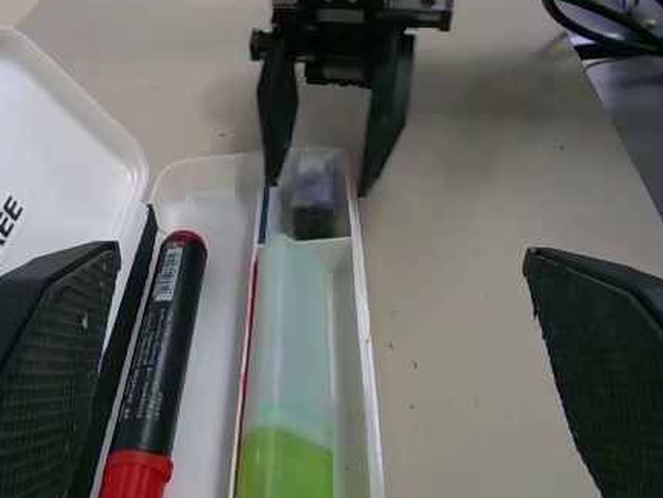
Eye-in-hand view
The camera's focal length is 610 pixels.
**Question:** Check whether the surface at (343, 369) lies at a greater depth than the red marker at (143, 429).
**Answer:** yes

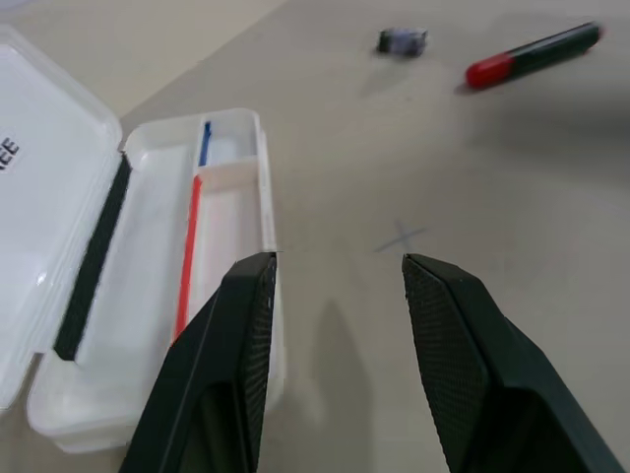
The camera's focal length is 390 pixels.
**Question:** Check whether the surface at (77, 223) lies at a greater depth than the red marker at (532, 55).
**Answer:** no

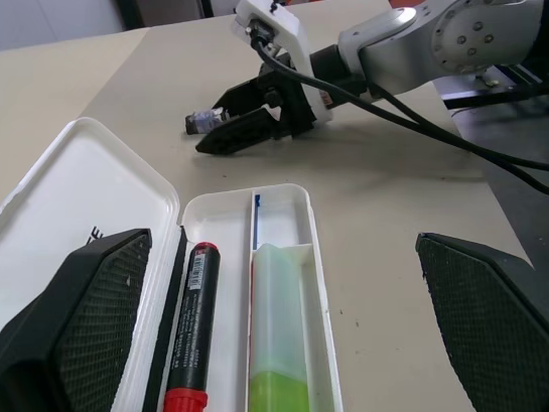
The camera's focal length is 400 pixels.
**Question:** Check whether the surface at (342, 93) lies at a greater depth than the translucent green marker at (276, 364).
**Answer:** yes

